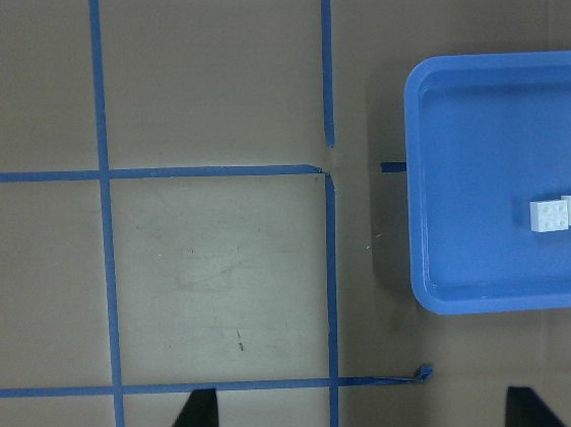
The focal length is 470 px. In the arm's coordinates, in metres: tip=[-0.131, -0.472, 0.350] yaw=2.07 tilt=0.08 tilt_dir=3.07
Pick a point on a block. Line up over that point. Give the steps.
Block: at (550, 214)
Going straight down, the gripper lands at: (328, 261)
Offset right in the picture ≈ 0.236 m
Offset up in the picture ≈ 0.048 m
Picture right, in the arm's axes = (cos(yaw), sin(yaw)) = (cos(2.07), sin(2.07)) = (-0.479, 0.878)
Picture up, in the arm's axes = (-sin(yaw), cos(yaw)) = (-0.878, -0.479)
Move = offset right × picture right + offset up × picture up = 0.236 × (-0.479, 0.878) + 0.048 × (-0.878, -0.479) = (-0.155, 0.184) m
New position = tip + move = (-0.131, -0.472) + (-0.155, 0.184) = (-0.286, -0.288) m
Length of the move = √((-0.155)² + 0.184²) = 0.241 m
Lined up before the move (within 0.02 m)? 0.241 ≥ 0.02, so no
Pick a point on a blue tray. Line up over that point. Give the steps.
Blue tray: at (513, 130)
Going straight down, the gripper lands at: (328, 261)
Offset right in the picture ≈ 0.204 m
Offset up in the picture ≈ 0.140 m
Picture right, in the arm's axes = (cos(yaw), sin(yaw)) = (cos(2.07), sin(2.07)) = (-0.479, 0.878)
Picture up, in the arm's axes = (-sin(yaw), cos(yaw)) = (-0.878, -0.479)
Move = offset right × picture right + offset up × picture up = 0.204 × (-0.479, 0.878) + 0.140 × (-0.878, -0.479) = (-0.221, 0.112) m
New position = tip + move = (-0.131, -0.472) + (-0.221, 0.112) = (-0.352, -0.360) m
Length of the move = √((-0.221)² + 0.112²) = 0.248 m
Lined up before the move (within 0.02 m)? 0.248 ≥ 0.02, so no
